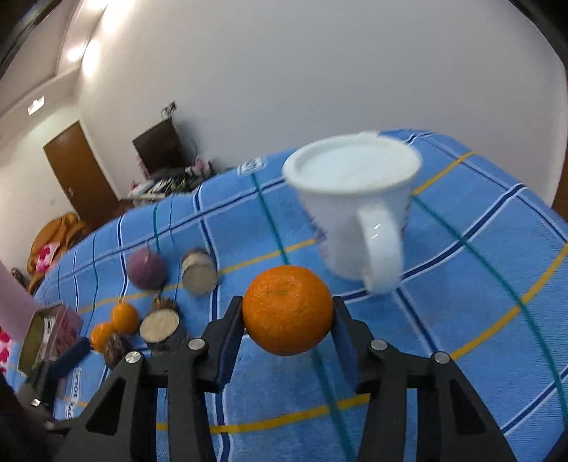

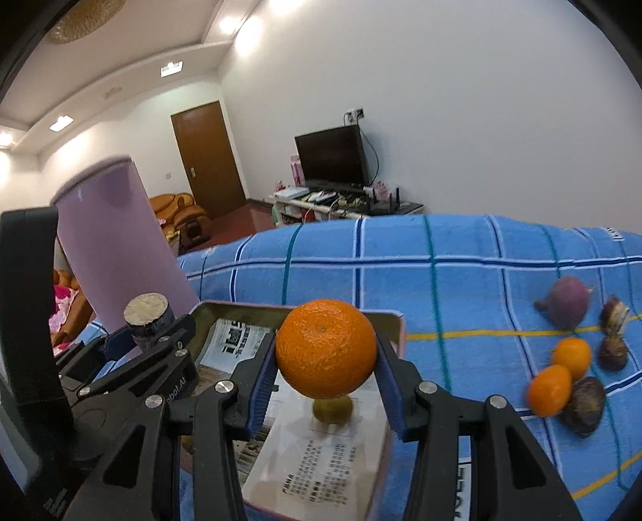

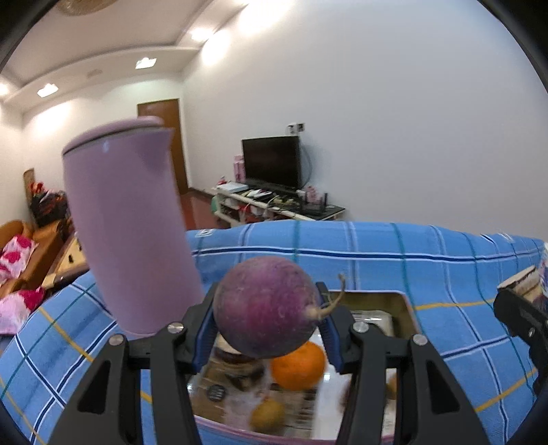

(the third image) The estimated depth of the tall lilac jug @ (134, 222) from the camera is 16 centimeters.
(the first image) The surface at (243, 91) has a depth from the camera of 109 centimeters.
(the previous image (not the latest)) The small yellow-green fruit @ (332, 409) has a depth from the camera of 15 centimeters.
